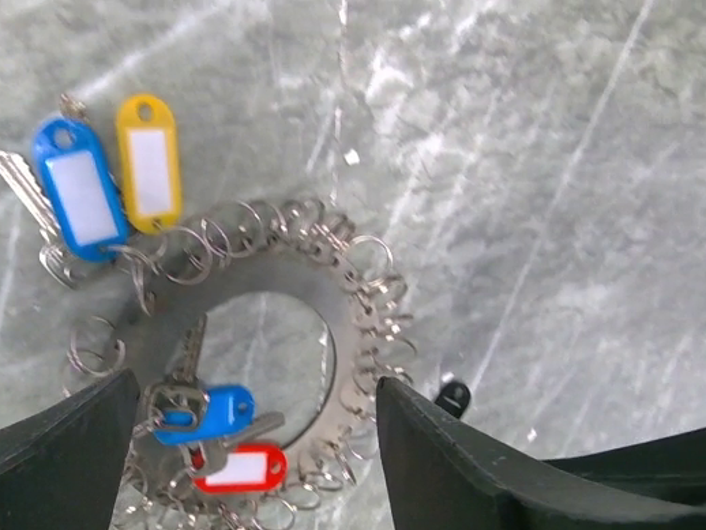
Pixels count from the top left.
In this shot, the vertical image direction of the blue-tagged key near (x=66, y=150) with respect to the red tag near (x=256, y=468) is up.
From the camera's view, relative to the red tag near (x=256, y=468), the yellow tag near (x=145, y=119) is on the left.
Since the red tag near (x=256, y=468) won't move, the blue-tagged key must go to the right in the image to meet it.
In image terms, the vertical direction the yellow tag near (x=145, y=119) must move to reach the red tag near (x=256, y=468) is down.
